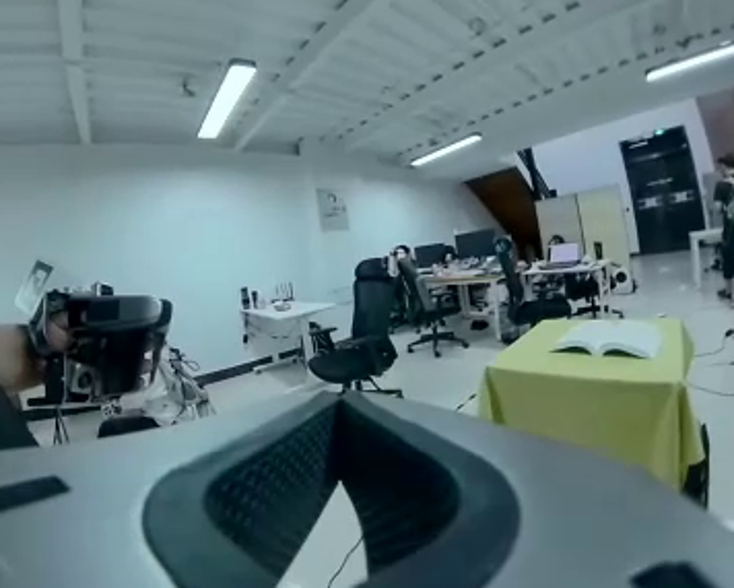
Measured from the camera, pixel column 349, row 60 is 2.34 metres away.
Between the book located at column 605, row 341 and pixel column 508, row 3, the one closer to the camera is the book located at column 605, row 341.
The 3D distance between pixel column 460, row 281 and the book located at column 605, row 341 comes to 2.84 metres.
